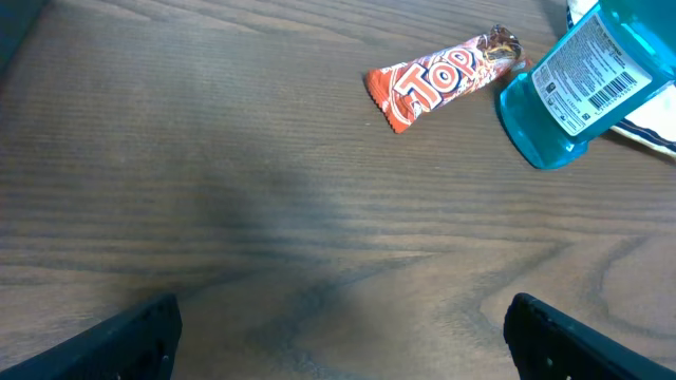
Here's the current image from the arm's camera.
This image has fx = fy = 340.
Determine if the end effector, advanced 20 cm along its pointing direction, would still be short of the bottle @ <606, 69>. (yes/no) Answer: no
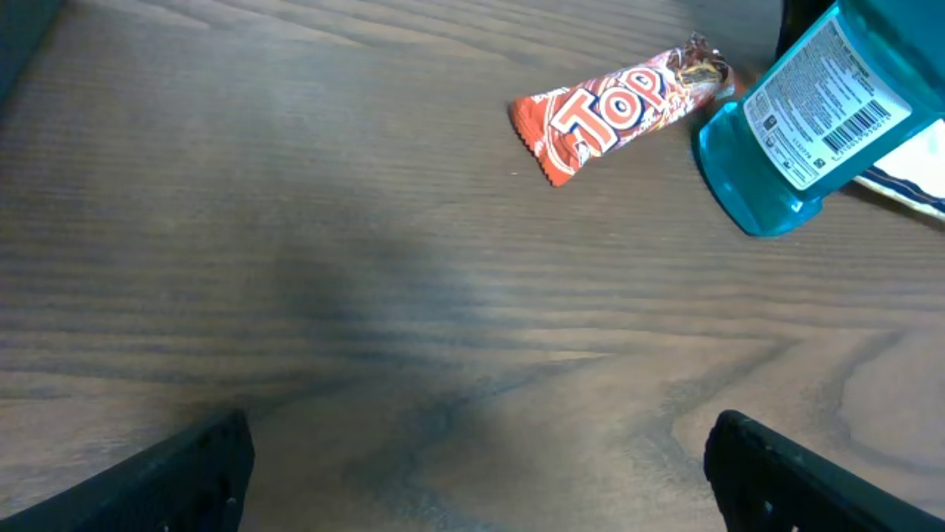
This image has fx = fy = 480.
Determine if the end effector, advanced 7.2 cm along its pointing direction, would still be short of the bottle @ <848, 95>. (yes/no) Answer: yes
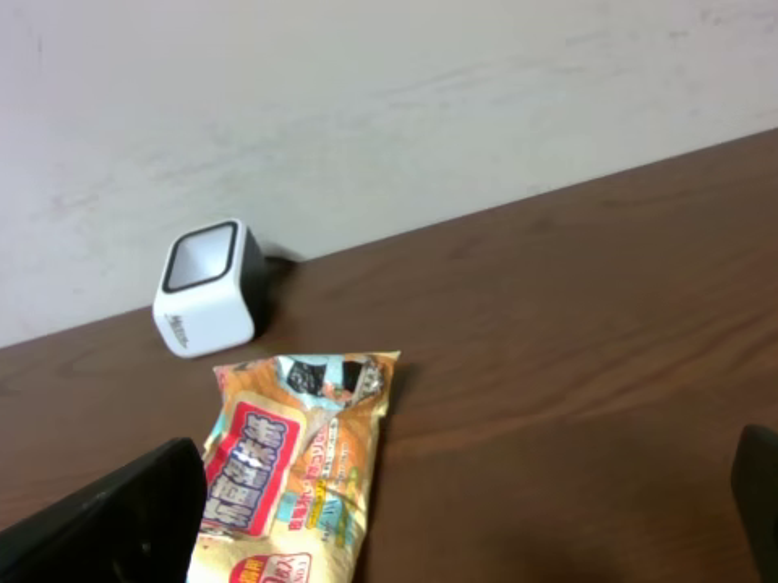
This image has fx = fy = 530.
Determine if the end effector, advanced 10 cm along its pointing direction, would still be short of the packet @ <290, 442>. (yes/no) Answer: yes
